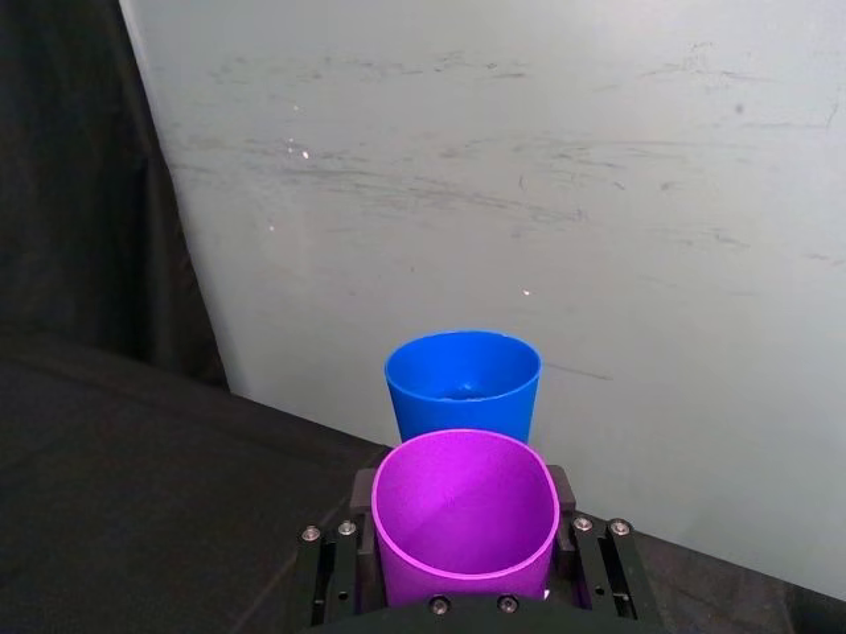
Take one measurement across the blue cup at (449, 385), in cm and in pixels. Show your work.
True span ≈ 5.7 cm
Edge pixels: (387, 385), (537, 386)
Span in the image = sqrt((537 - 387)^2 + (386 - 385)^2) = 150 px
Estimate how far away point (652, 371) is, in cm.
57.5
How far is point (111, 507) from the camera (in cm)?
38.0
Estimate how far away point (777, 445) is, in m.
0.54
